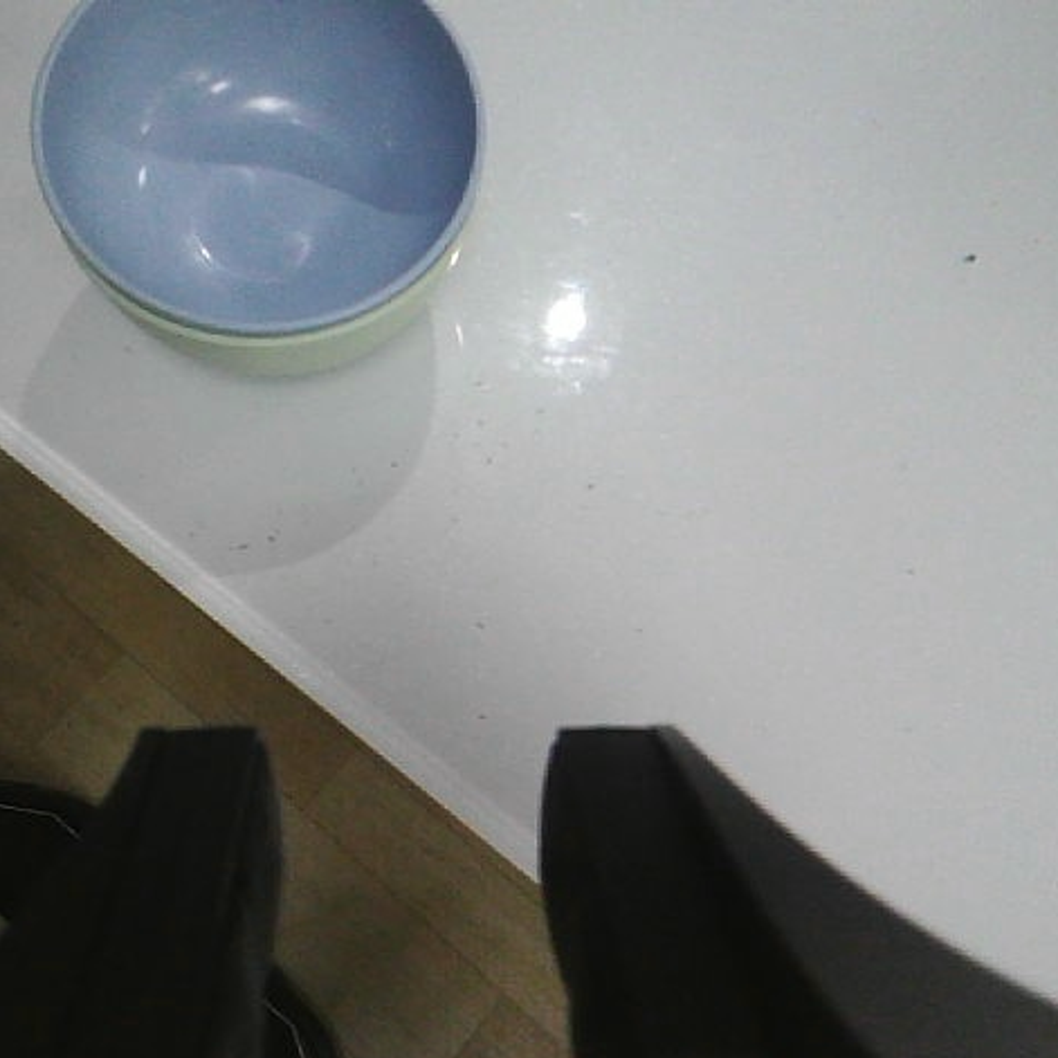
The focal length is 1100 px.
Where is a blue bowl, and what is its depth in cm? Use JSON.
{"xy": [259, 167], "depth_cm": 39.2}
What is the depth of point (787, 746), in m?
0.336
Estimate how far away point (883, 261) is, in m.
0.402
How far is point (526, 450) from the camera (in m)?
0.373
